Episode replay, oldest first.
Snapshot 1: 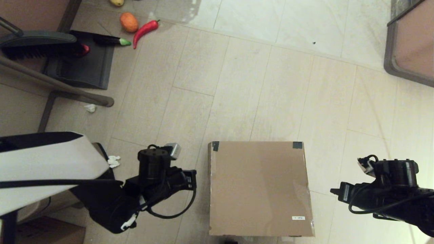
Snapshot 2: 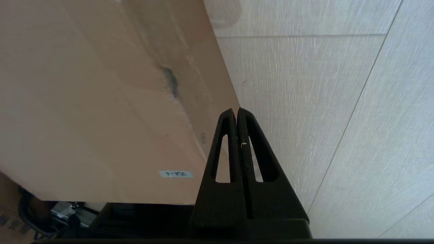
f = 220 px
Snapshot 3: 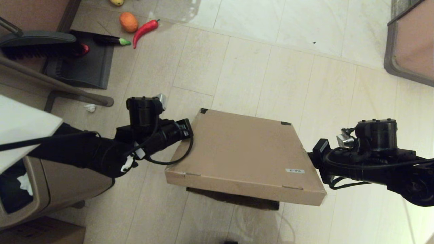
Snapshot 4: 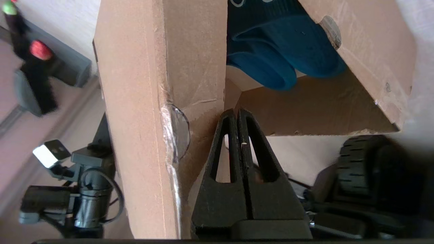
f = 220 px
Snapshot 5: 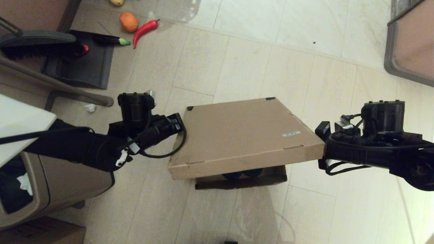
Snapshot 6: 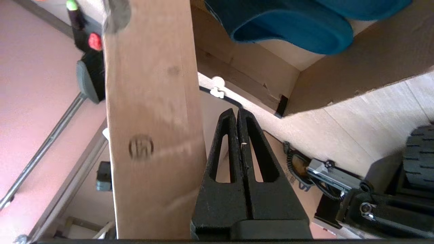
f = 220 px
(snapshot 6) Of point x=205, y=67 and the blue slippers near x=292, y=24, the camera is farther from point x=205, y=67.
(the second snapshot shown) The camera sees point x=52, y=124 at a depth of 22.5 cm.
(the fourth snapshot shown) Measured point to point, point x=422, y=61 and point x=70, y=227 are 63.3 cm apart.
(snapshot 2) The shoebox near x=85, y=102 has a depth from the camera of 19.8 cm.
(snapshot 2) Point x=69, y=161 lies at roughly 26.7 cm from the camera.
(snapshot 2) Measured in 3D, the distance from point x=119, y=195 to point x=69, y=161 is 7.6 cm.
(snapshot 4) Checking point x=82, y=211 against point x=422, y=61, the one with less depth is point x=422, y=61.
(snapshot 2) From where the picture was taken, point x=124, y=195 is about 29.0 cm away.
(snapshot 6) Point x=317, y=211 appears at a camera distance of 113.2 cm.
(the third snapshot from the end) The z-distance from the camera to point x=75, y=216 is 39.2 cm.
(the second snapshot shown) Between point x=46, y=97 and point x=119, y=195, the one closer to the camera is point x=46, y=97.
